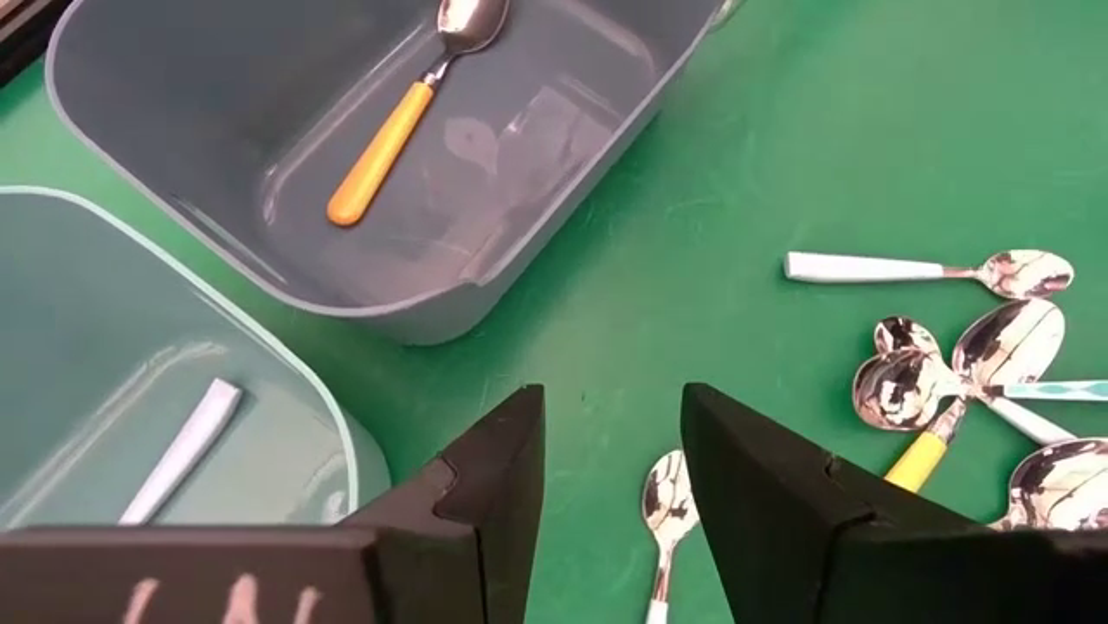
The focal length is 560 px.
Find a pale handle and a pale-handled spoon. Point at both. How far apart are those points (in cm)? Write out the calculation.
Pale handle: pixel (809, 267), depth ~ 30.3 cm
Pale-handled spoon: pixel (1025, 274), depth ~ 30.4 cm
Gap across the image ~ 12.1 cm
Depth gap = 30.4 - 30.3 = 0.1 cm
Straight-line distance = sqrt(gap across the image**2 + depth gap**2) = sqrt(12.1**2 + 0.1**2) = 12.1 cm
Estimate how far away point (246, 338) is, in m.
0.270
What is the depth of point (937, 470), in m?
0.281
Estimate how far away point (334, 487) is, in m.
0.266
